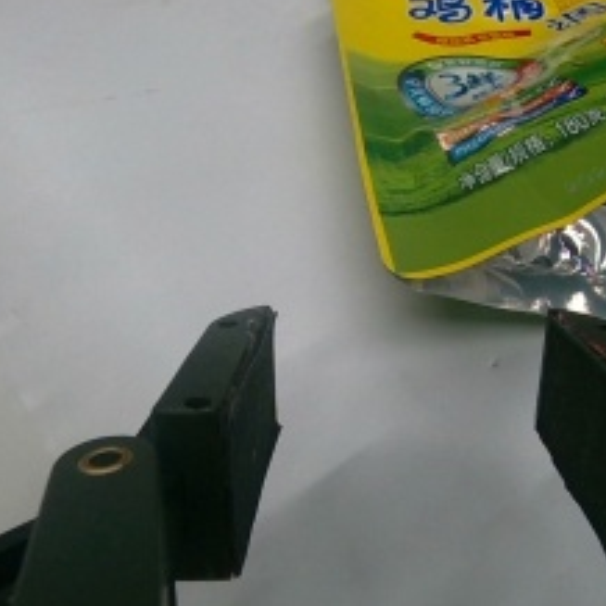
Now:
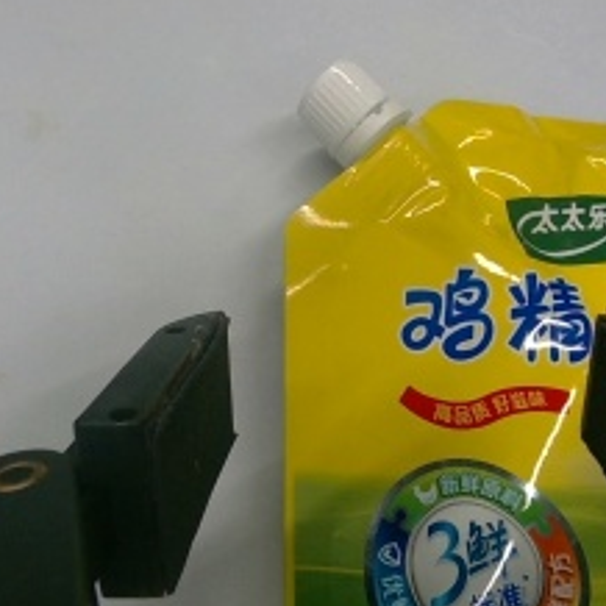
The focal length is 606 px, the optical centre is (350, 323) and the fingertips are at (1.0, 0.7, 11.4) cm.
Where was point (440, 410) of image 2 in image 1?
[439, 39]
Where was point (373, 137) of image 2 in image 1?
out of view
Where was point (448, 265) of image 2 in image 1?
out of view
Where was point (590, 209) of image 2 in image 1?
out of view
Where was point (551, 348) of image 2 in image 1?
[514, 14]
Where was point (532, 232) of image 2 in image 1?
out of view
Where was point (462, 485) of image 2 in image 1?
[460, 62]
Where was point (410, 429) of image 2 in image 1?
[420, 45]
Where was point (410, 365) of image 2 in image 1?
[416, 25]
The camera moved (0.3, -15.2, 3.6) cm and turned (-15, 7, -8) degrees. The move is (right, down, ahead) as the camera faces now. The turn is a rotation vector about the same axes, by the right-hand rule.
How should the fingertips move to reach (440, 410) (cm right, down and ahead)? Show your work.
Match in image 1: (439, 39)
Lens distortion: small
Corrected for the turn = (439, 39) rotated by (15, -7, 8) degrees = (430, -166)
Parallax in y = -166 - 410 = -576 px
Pixels from centre = -166 - 323 = -489 px
Depth = (focal length · move down - pixels from centre · move ahead) / parallax = (606 · (-15.2) - (-489) · 3.6) / (-576) = (-9211.2 - (-1760.4)) / (-576) = -7450.8 / (-576) = 12.9 cm
Right of the camera = (x - centre x) · depth / focal length = (440 - 350) · 12.9 / 606 = 1.9 cm
Down from the camera = (y - centre y) · depth / focal length = (410 - 323) · 12.9 / 606 = 1.9 cm
Offset = (right, down, depth) - fingertips = (1.9, 1.9, 12.9) - (1.0, 0.7, 11.4) = (0.9, 1.2, 1.5) cm
If I closed now, would that point be between the fingertips? maybe
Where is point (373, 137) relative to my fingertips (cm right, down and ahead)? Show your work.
Match in image 1: out of view, so can't triangulate
Depth by eye ≈ 14.8 cm
Right of the camera = (x - centre x) · depth / focal length = (373 - 350) · 14.8 / 606 = 0.6 cm
Down from the camera = (y - centre y) · depth / focal length = (137 - 323) · 14.8 / 606 = -4.5 cm
Offset = (right, down, depth) - fingertips = (0.6, -4.5, 14.8) - (1.0, 0.7, 11.4) = (-0.4, -5.2, 3.4) cm
If I closed now, would that point be between the fingertips? no
